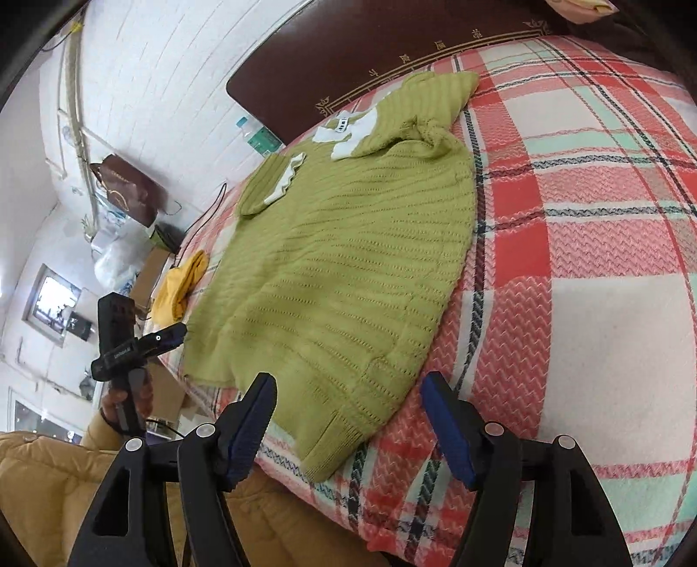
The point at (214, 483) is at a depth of 52mm.
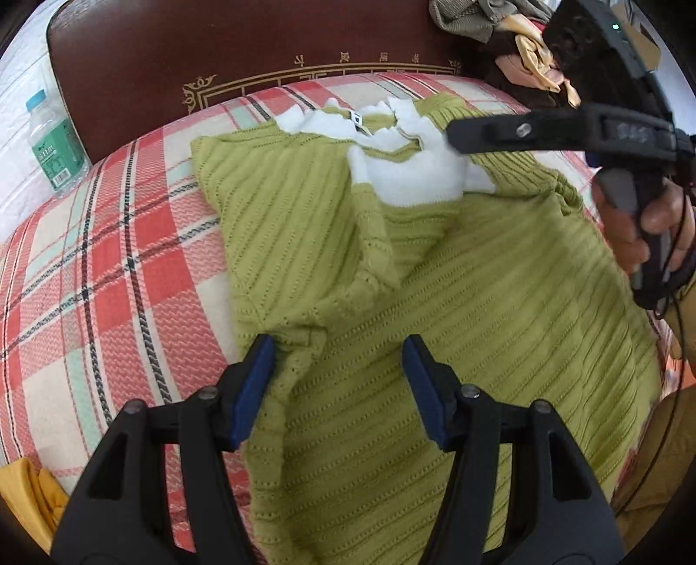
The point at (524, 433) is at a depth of 59mm.
